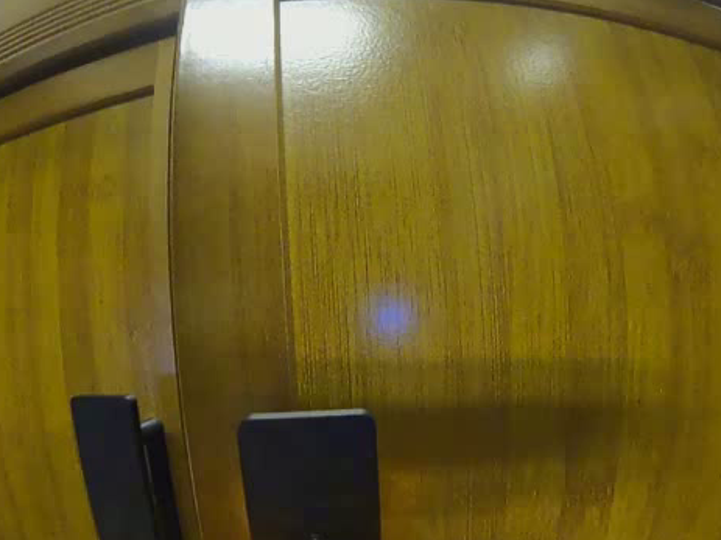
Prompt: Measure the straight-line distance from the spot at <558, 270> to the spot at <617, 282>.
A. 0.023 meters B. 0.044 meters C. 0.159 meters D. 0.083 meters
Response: A. 0.023 meters

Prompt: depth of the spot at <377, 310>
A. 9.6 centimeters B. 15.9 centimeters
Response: B. 15.9 centimeters

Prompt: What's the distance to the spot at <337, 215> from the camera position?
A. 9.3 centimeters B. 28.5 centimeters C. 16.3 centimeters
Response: C. 16.3 centimeters

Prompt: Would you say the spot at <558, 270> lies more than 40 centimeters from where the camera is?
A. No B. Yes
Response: A. No

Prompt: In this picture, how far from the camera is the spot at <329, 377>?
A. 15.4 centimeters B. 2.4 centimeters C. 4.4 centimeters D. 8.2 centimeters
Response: A. 15.4 centimeters

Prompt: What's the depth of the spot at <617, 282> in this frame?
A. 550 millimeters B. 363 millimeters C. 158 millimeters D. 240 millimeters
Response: C. 158 millimeters

